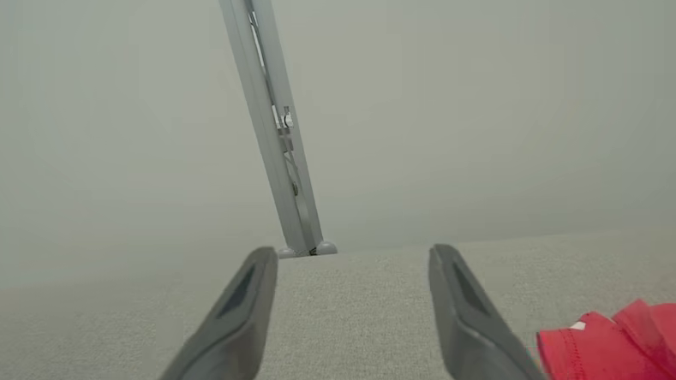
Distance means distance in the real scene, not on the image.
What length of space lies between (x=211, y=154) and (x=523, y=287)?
1.945 ft

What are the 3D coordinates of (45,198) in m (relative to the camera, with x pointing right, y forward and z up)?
(-0.610, 0.888, -0.017)

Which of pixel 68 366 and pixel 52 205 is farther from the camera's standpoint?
pixel 52 205

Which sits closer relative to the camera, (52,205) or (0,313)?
(0,313)

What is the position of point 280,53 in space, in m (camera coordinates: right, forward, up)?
(-0.094, 0.709, 0.222)

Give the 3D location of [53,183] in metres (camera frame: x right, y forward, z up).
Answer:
(-0.580, 0.869, 0.013)

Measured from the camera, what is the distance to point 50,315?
486mm

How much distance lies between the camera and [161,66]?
29.25 inches

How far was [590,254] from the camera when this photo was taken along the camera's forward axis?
1.333 ft

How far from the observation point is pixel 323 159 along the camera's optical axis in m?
0.76

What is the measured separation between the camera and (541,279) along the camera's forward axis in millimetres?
377

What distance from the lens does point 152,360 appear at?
1.161ft

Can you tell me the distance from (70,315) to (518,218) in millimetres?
672

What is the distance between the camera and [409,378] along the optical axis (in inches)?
11.24

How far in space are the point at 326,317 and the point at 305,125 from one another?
1.445 feet

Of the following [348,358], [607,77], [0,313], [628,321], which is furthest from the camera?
[607,77]

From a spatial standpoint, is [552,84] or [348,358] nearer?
[348,358]

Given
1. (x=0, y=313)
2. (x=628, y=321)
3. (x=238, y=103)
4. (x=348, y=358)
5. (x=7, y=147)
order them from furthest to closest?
(x=7, y=147)
(x=238, y=103)
(x=0, y=313)
(x=348, y=358)
(x=628, y=321)

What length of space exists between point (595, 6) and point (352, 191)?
1.504 ft

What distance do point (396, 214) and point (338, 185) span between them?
11.7 cm

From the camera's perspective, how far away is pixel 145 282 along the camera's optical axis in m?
0.52

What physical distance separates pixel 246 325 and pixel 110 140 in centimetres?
84.4

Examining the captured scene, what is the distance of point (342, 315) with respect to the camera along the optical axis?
0.37m
